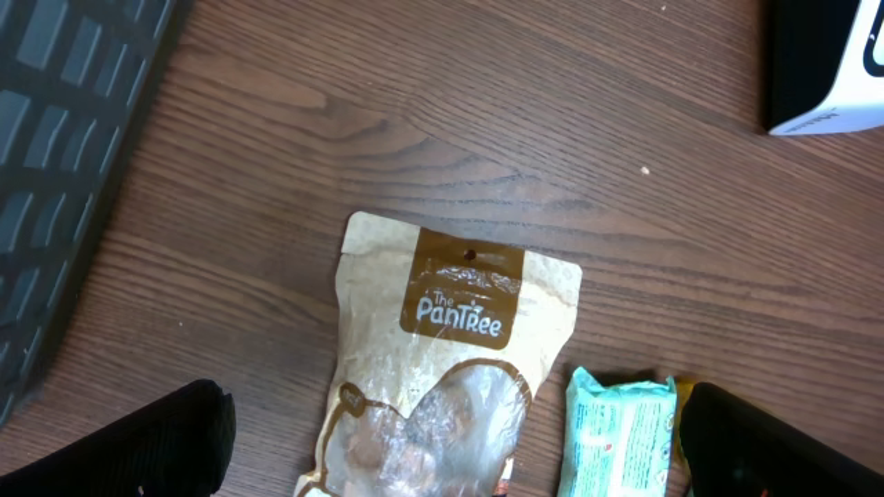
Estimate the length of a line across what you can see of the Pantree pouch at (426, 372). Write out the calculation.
True span ~ 12.7 cm
Opposite edges: (339, 356), (534, 393)
Apparent span = sqrt((534 - 339)**2 + (393 - 356)**2) = 198 px
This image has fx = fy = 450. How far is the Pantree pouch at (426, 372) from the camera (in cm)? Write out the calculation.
Depth = focal length * true span / apparent span = 450 * 12.7 / 198 = 28.9 cm
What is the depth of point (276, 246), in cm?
28.2
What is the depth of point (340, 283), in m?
0.28
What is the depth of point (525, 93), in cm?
29.6
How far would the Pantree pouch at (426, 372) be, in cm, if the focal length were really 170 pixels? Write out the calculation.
Depth = focal length * true span / apparent span = 170 * 12.7 / 198 = 10.9 cm
